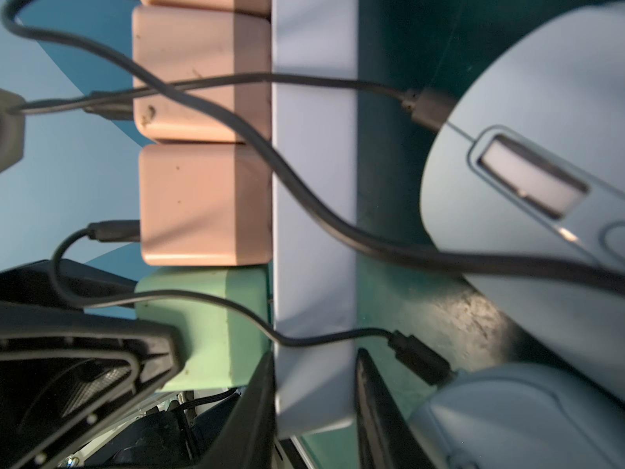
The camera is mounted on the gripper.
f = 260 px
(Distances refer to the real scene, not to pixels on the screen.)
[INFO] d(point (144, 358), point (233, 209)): 55 millimetres
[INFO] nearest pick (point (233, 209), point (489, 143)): point (489, 143)
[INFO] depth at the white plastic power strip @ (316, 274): 84 millimetres
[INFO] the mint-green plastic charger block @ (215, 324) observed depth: 92 millimetres
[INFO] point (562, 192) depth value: 57 millimetres
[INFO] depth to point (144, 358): 88 millimetres
